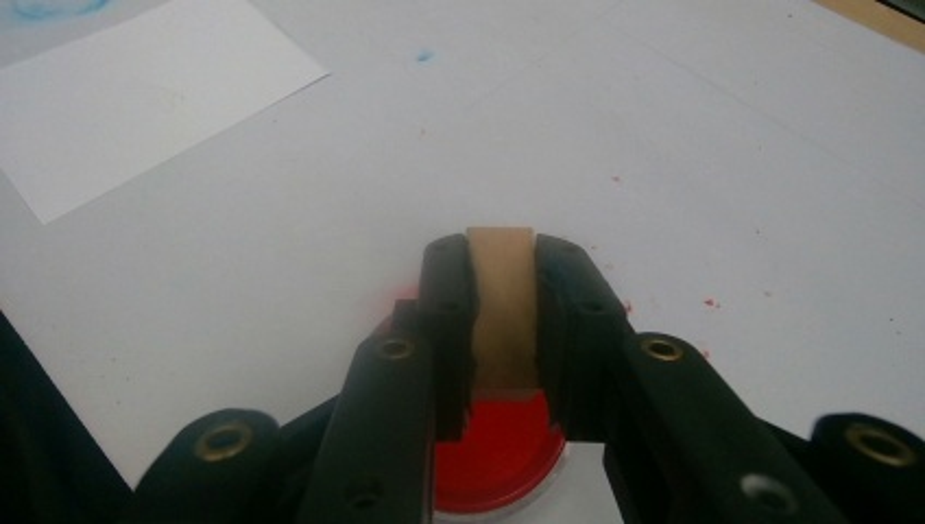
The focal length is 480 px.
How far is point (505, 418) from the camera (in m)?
0.162
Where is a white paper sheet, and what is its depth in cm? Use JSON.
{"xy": [127, 94], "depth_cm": 23.6}
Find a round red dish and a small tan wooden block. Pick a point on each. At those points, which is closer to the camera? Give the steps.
Round red dish: at (491, 466), depth ≈ 15.3 cm
Small tan wooden block: at (498, 245), depth ≈ 10.3 cm
Compare the depths: 10.3 < 15.3
Closer to the camera: small tan wooden block
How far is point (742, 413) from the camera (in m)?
0.058
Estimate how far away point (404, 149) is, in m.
0.236
